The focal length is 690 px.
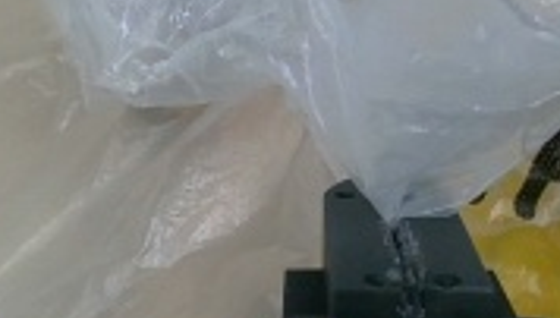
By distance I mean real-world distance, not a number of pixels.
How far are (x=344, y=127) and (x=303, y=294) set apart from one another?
0.036 m

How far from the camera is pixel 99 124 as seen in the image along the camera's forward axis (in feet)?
0.730

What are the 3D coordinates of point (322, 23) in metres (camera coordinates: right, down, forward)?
(0.008, -0.024, 0.124)

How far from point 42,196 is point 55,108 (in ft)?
0.099

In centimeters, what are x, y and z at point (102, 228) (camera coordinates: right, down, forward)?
(-5.4, 2.1, 21.0)

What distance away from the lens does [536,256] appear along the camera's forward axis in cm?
16.7

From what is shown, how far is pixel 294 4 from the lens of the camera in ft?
0.428

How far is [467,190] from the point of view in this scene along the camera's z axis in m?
0.116

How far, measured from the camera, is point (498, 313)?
0.081m

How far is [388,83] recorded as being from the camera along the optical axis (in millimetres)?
119

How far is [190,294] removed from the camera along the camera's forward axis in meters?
0.202

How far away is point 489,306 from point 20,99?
0.192 meters

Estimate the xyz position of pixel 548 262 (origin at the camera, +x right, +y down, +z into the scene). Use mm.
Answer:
(68, 26, 167)

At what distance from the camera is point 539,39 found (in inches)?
4.45

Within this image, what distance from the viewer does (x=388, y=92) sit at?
11.9cm
